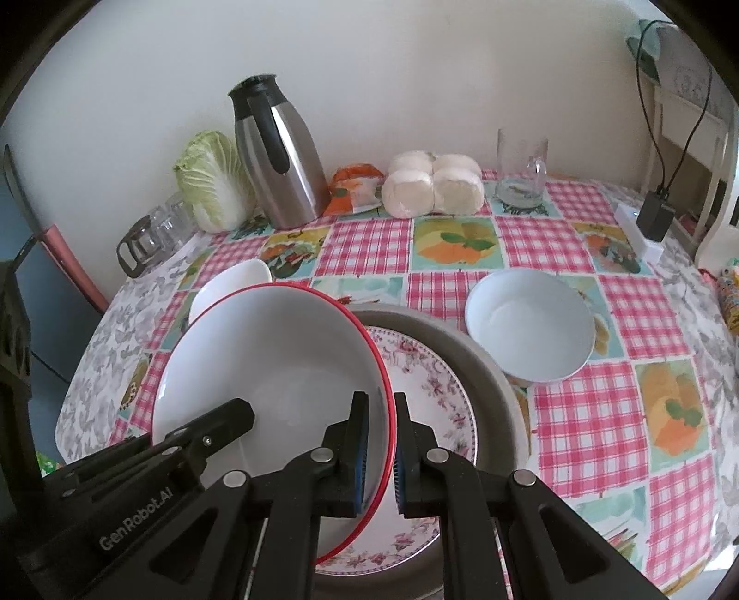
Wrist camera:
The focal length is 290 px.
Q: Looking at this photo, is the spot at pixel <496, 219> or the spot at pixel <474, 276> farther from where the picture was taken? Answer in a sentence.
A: The spot at pixel <496, 219> is more distant.
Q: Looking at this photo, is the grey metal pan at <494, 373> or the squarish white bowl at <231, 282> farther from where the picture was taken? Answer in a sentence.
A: The squarish white bowl is more distant.
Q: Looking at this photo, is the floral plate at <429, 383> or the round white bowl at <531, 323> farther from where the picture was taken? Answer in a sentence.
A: The round white bowl is more distant.
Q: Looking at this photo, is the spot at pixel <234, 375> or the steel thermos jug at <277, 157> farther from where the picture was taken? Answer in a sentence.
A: The steel thermos jug at <277, 157> is more distant.
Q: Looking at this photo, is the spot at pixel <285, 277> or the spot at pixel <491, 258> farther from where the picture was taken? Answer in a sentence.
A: The spot at pixel <285, 277> is more distant.
